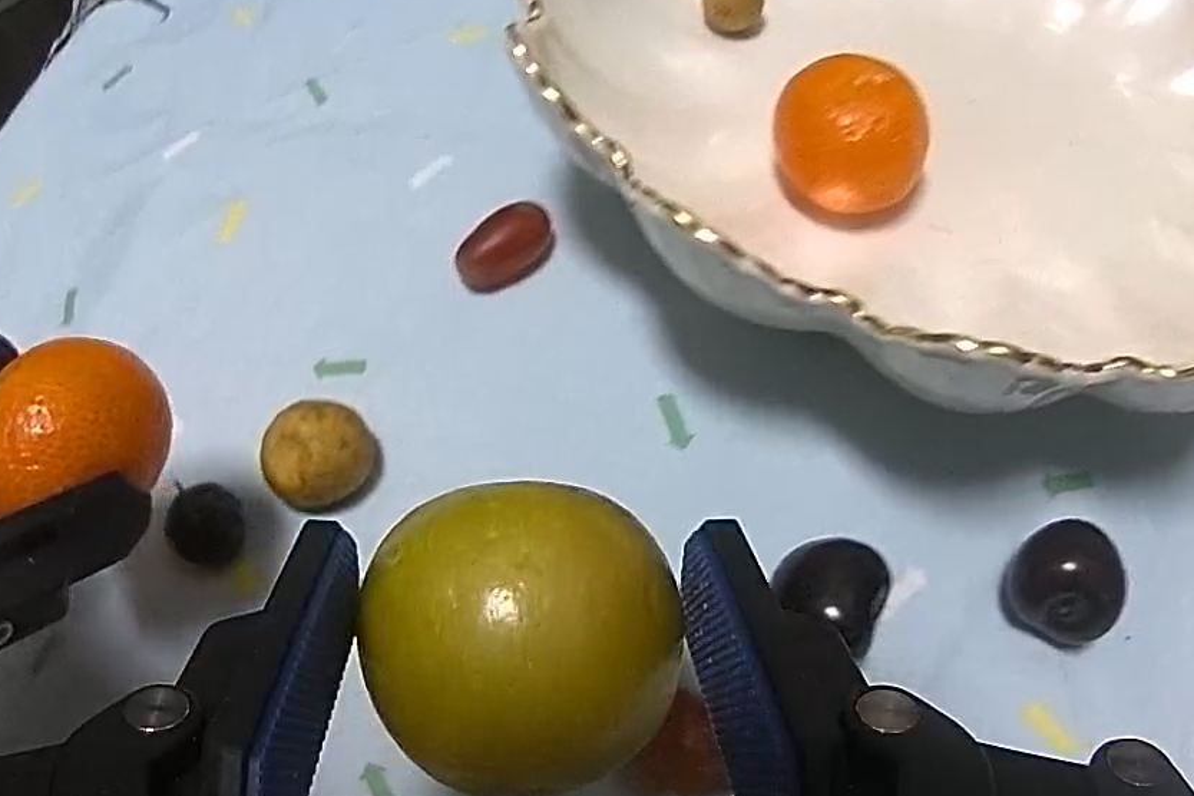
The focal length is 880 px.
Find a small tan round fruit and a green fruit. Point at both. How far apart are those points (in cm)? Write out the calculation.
Small tan round fruit: at (318, 451), depth: about 19.8 cm
Green fruit: at (518, 631), depth: about 9.8 cm
Offset across the image: about 4.6 cm
Depth offset = 19.8 - 9.8 = 10.0 cm
Straight-line distance = sqrt(offset across the image^2 + depth offset^2) = sqrt(4.6^2 + 10.0^2) = 11.0 cm
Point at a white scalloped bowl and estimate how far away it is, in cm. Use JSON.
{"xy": [1163, 152], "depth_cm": 22.5}
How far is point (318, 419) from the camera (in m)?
0.20
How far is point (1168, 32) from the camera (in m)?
0.24
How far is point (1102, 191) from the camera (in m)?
0.22
